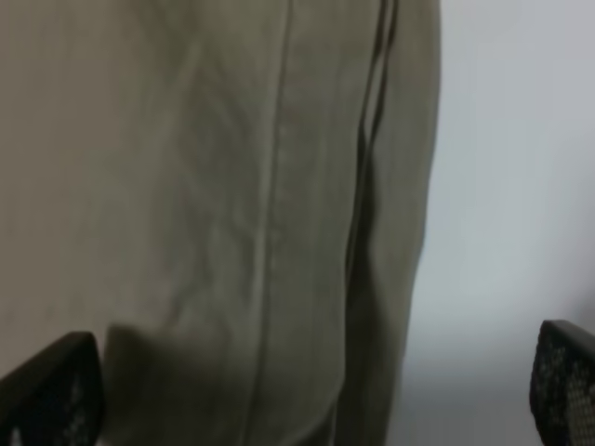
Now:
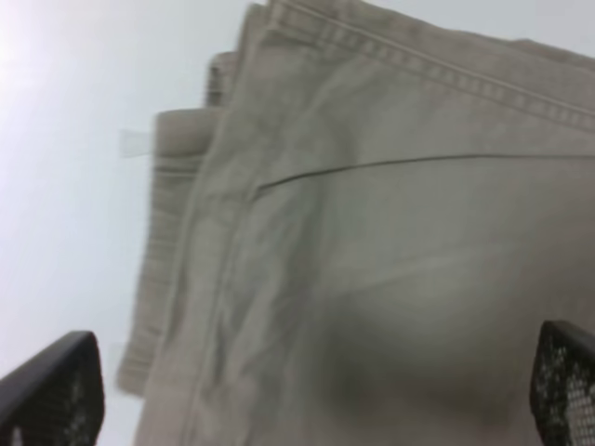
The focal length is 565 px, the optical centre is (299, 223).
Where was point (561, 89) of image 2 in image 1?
out of view
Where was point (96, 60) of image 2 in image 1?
out of view
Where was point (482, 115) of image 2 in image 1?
out of view
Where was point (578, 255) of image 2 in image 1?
out of view
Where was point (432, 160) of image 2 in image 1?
out of view
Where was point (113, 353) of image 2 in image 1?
out of view
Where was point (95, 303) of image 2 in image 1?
out of view
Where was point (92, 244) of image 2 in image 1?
out of view
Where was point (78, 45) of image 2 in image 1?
out of view
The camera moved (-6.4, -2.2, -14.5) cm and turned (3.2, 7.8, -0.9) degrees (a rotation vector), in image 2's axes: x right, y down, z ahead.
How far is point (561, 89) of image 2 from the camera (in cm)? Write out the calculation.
In image 1: out of view, so can't triangulate
Depth ≈ 24.3 cm
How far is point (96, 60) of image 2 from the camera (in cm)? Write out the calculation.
In image 1: out of view, so can't triangulate
Depth ≈ 26.3 cm
